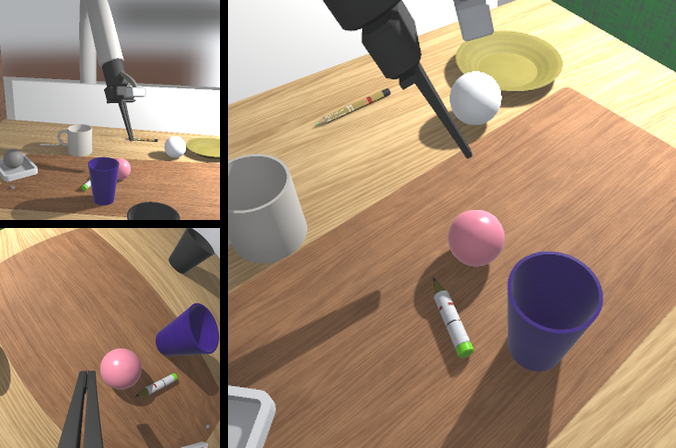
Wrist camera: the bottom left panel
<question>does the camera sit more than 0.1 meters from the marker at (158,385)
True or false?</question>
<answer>true</answer>
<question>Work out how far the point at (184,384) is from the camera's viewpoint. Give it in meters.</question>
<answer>0.247</answer>
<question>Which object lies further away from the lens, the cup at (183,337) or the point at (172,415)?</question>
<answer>point at (172,415)</answer>
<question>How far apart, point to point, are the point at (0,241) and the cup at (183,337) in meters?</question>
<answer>0.439</answer>
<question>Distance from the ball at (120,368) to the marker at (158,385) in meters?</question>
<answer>0.094</answer>
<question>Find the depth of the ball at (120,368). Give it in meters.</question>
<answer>0.165</answer>
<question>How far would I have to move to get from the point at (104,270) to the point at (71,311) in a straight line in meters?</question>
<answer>0.111</answer>
